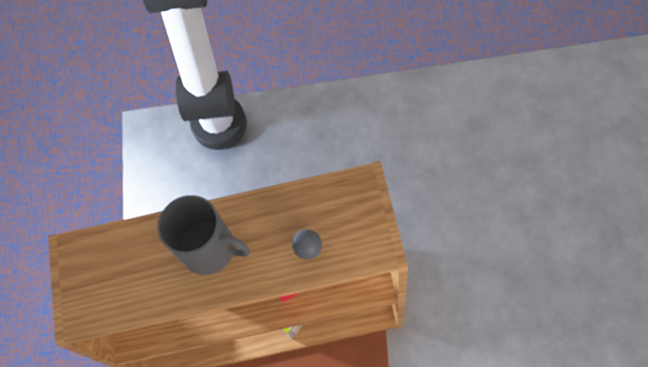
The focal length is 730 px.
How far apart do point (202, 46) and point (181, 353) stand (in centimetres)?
59.9

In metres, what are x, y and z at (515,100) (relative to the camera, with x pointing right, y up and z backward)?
(0.416, 0.181, -1.596)

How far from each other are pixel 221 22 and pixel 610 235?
1.872 metres

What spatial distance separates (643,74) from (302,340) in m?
0.925

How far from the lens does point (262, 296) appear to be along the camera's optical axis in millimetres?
1031

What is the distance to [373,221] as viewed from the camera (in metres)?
1.059

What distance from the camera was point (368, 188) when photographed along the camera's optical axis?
107.9cm

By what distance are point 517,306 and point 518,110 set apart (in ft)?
1.411

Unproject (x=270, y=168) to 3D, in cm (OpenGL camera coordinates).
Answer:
(-11.6, 3.3, -158.5)

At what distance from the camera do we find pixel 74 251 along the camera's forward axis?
1081mm

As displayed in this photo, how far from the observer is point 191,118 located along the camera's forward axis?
1496mm

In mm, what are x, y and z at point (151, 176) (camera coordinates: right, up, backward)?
(-380, 15, -1603)

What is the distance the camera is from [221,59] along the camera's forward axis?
2.819 metres

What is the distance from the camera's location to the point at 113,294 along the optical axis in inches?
41.39

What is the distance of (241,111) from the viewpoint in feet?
5.266

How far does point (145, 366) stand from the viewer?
1382 mm
